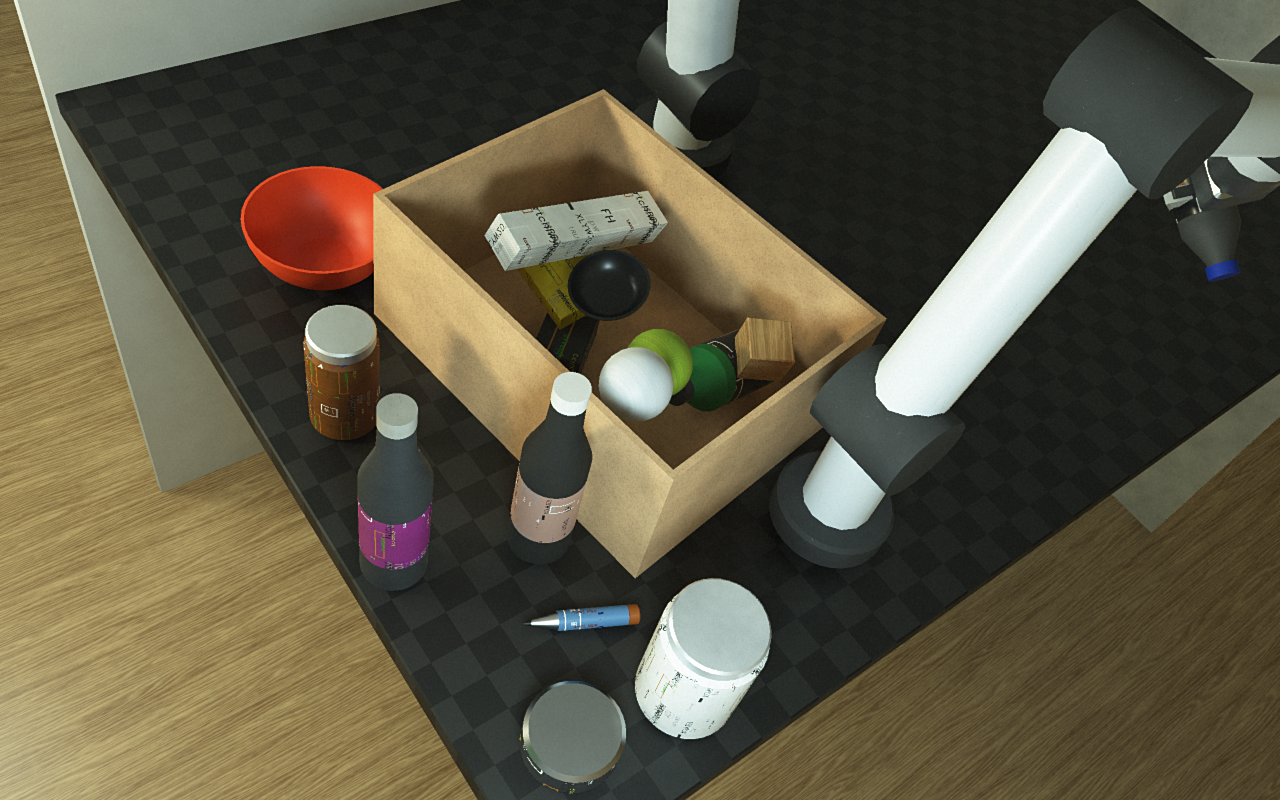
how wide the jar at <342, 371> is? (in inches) 2.5 in.
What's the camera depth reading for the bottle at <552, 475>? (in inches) 35.2 in.
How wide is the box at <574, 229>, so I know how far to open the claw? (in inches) 2.1 in.
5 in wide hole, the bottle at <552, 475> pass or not Yes.
